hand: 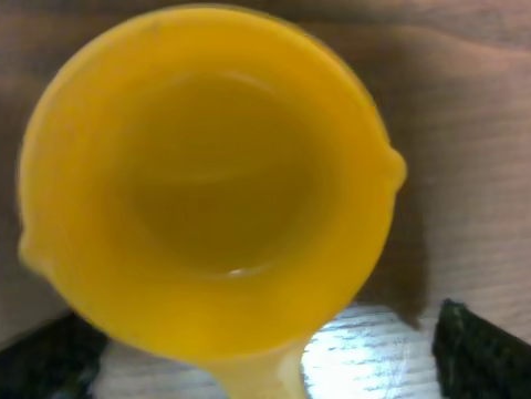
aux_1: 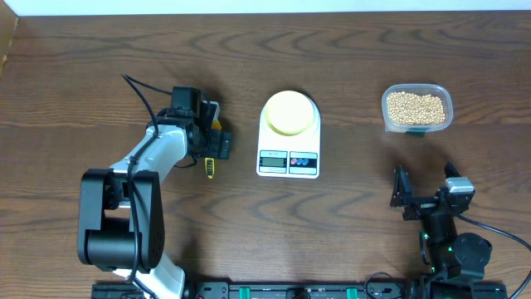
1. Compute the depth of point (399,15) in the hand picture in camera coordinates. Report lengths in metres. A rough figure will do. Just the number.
0.09
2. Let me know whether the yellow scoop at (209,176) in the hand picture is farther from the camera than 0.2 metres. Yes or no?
No.
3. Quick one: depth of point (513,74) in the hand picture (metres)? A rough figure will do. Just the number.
0.10
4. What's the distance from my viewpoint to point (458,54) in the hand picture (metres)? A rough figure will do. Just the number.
0.10
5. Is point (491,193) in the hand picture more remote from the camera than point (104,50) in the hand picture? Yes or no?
Yes.
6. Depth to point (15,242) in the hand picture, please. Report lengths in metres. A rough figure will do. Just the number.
0.10
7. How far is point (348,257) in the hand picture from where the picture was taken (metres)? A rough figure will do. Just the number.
0.08
